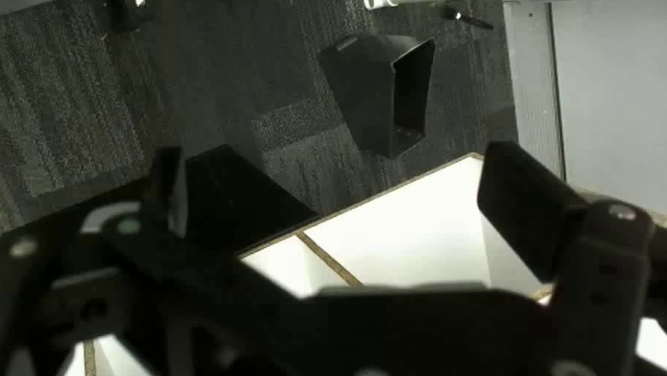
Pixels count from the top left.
Question: would the dark bin at (375, 92) be more than 8.9 cm across
Write 1 for yes and 0 for no.
Answer: 1

